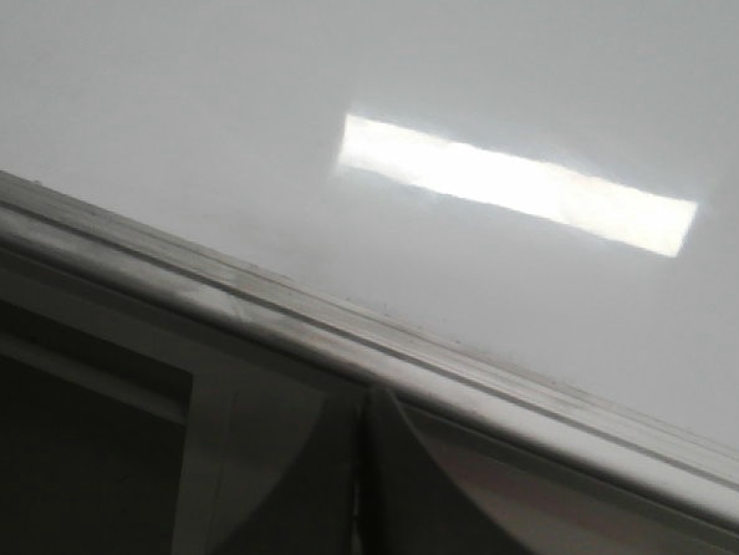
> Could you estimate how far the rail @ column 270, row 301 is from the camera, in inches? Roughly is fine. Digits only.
7
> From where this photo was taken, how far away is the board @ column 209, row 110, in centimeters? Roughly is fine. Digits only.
21
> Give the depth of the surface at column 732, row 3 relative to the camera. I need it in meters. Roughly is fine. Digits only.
0.22
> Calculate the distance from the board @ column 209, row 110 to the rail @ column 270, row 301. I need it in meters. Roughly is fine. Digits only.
0.07
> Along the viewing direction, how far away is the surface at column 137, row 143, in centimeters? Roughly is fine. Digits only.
20
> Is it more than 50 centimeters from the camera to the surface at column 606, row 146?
No
